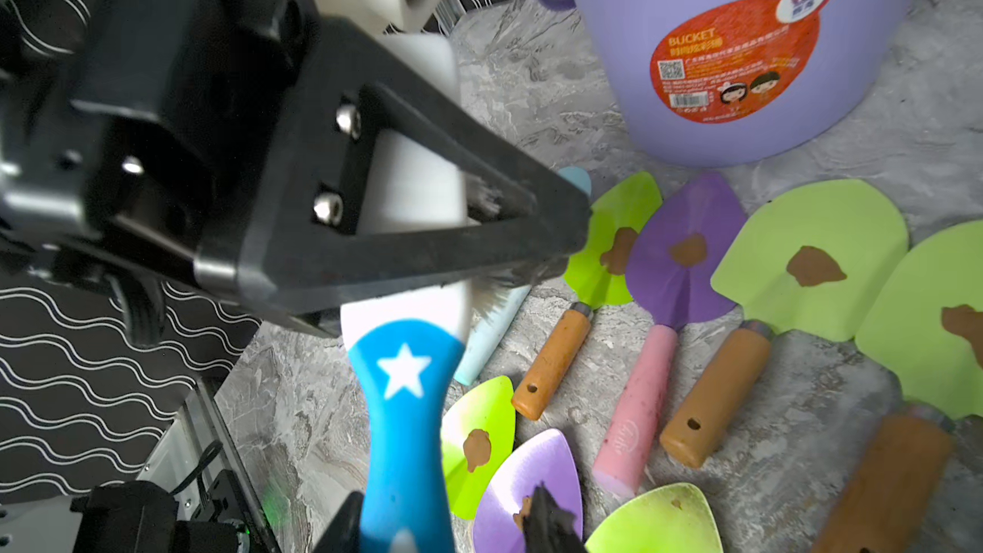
Do you know how far the fingertips are from the lavender bucket at <748, 79>? Reply in plain English.
10.3 inches from the fingertips.
If the end effector wanted to touch the blue-and-white brush at <402, 403>, how should it shift along each of its own axes? Reply in plain English.
Roughly 0.6 inches to the left, 1.2 inches up and 0.2 inches forward.
